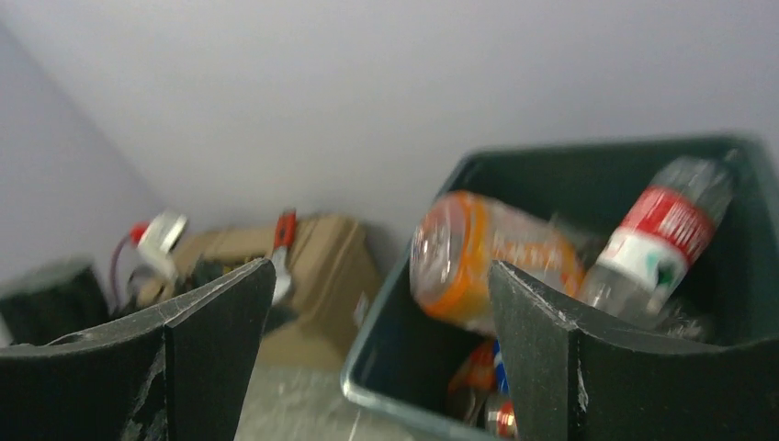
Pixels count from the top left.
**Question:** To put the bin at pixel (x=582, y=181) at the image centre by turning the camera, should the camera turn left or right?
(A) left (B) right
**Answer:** (B) right

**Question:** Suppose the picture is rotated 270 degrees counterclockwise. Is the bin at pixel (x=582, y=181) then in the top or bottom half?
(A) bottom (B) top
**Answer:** (A) bottom

